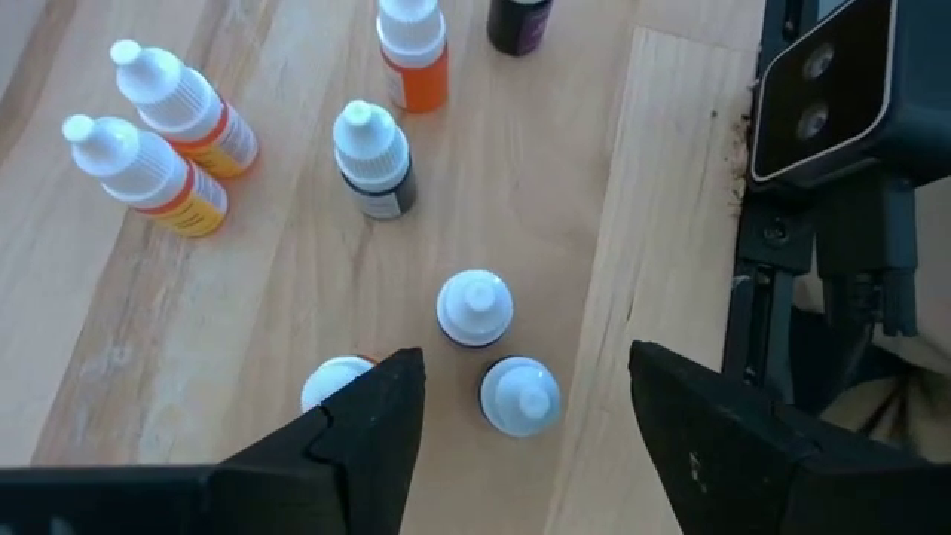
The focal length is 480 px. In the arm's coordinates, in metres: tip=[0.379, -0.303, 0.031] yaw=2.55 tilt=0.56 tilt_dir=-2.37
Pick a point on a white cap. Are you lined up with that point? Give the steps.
White cap: pixel (473, 302)
Spot straight below the gripper: (497, 360)
Offset right in the image ≈ -0.013 m
Offset up in the image ≈ 0.010 m
Image right, in the arm's axes = (cos(yaw), sin(yaw)) = (cos(2.55), sin(2.55)) = (-0.830, 0.558)
Image up, in the arm's axes = (-sin(yaw), cos(yaw)) = (-0.558, -0.830)
Move = offset right * image right + offset up * image up = -0.013 * (-0.830, 0.558) + 0.010 * (-0.558, -0.830) = (0.005, -0.016) m
Goal = tip + move = (0.379, -0.303) + (0.005, -0.016) = (0.384, -0.319) m
Length of the move = sqrt(0.005^2 + (-0.016)^2) = 0.017 m
Lined up (within 0.02 m)? 0.017 < 0.02, so yes
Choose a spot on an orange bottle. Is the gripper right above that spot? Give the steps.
Orange bottle: pixel (410, 21)
Spot straight below the gripper: (497, 360)
Offset right in the image ≈ -0.027 m
Offset up in the image ≈ 0.080 m
Image right, in the arm's axes = (cos(yaw), sin(yaw)) = (cos(2.55), sin(2.55)) = (-0.830, 0.558)
Image up, in the arm's axes = (-sin(yaw), cos(yaw)) = (-0.558, -0.830)
Move = offset right * image right + offset up * image up = -0.027 * (-0.830, 0.558) + 0.080 * (-0.558, -0.830) = (-0.022, -0.081) m
Goal = tip + move = (0.379, -0.303) + (-0.022, -0.081) = (0.357, -0.384) m
Length of the move = sqrt((-0.022)^2 + (-0.081)^2) = 0.084 m
Lined up (within 0.02 m)? 0.084 >= 0.02, so no
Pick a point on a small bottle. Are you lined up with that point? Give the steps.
Small bottle: pixel (186, 112)
Spot straight below the gripper: (497, 360)
Offset right in the image ≈ -0.081 m
Offset up in the image ≈ 0.059 m
Image right, in the arm's axes = (cos(yaw), sin(yaw)) = (cos(2.55), sin(2.55)) = (-0.830, 0.558)
Image up, in the arm's axes = (-sin(yaw), cos(yaw)) = (-0.558, -0.830)
Move = offset right * image right + offset up * image up = -0.081 * (-0.830, 0.558) + 0.059 * (-0.558, -0.830) = (0.034, -0.094) m
Goal = tip + move = (0.379, -0.303) + (0.034, -0.094) = (0.413, -0.397) m
Length of the move = sqrt(0.034^2 + (-0.094)^2) = 0.100 m
Lined up (within 0.02 m)? 0.100 >= 0.02, so no
